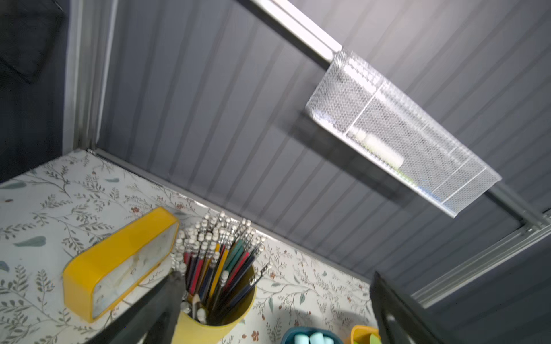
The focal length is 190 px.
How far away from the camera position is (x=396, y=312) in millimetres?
75

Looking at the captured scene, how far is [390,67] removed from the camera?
400 millimetres

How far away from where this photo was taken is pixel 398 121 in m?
0.338

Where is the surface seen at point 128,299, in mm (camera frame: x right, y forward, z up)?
(-236, 310, -193)

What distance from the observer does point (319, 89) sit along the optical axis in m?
0.362

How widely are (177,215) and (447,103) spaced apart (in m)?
0.662

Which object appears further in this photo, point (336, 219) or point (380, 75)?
point (336, 219)

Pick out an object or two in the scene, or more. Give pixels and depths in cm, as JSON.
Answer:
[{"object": "yellow clock", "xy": [120, 262], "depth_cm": 25.0}]

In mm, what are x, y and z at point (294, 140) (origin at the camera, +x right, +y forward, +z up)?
(49, 486, 73)

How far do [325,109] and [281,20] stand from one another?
17.7 cm

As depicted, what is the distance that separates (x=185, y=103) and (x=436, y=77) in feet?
1.805

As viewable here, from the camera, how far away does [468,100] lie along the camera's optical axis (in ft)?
1.387

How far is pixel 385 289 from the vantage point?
0.082 meters

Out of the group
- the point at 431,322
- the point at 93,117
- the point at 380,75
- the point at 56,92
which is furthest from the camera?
the point at 93,117

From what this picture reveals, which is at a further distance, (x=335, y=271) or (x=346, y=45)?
(x=335, y=271)

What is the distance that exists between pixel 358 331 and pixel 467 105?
1.740 ft

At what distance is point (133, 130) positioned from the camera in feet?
1.589

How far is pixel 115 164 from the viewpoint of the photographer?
0.497 metres
